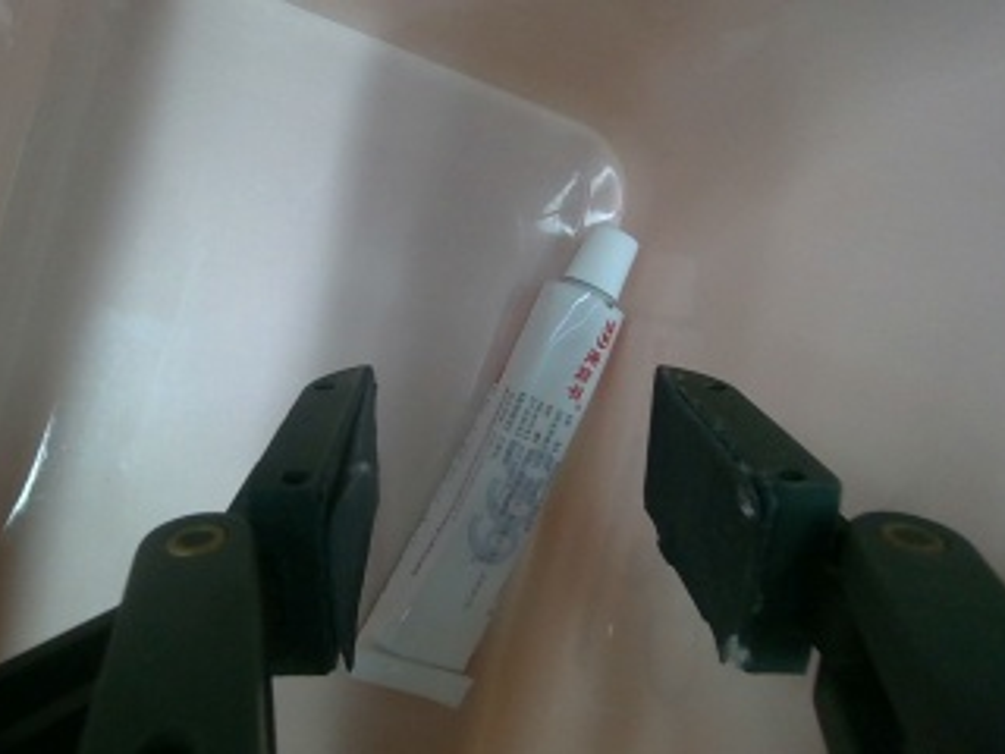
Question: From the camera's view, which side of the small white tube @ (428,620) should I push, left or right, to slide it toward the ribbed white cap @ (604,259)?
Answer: Left

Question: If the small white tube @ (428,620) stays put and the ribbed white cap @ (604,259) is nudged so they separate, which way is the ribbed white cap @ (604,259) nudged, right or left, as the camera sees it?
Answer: Right

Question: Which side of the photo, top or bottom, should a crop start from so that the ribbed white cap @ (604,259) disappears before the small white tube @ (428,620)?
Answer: Top

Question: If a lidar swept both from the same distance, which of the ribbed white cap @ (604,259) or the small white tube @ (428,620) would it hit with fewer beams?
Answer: The ribbed white cap

